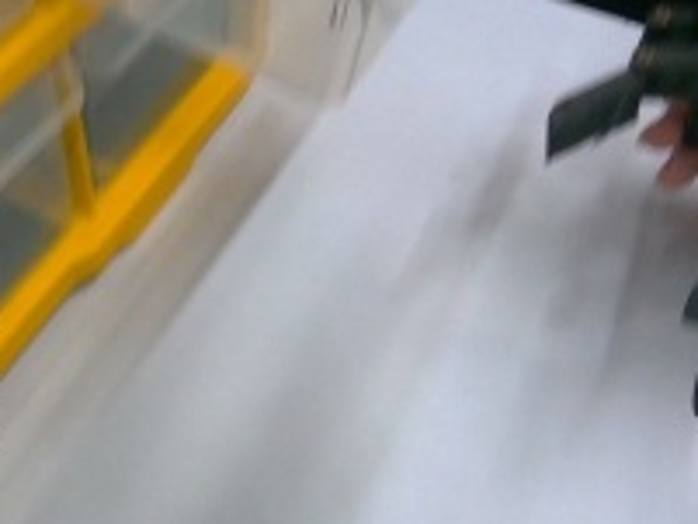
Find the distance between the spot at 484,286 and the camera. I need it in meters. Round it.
Maybe 0.33 meters.

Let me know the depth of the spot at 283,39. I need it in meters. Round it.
Roughly 0.20 meters.

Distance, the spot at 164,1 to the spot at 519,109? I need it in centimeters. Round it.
The distance is about 24 centimeters.

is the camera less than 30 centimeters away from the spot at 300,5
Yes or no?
Yes

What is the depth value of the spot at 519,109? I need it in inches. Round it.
The spot at 519,109 sits about 16 inches away.

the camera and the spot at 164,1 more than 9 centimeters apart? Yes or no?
Yes

